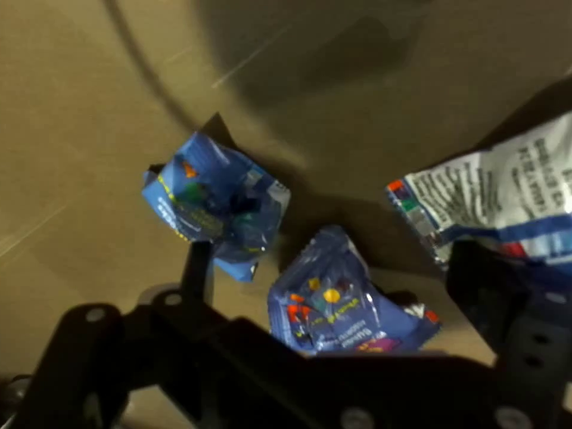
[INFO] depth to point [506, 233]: 138 millimeters.
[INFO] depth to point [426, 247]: 169 millimeters.
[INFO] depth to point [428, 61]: 135 millimeters.
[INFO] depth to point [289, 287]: 172 millimeters.
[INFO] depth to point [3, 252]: 294 millimeters.
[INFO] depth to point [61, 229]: 252 millimeters.
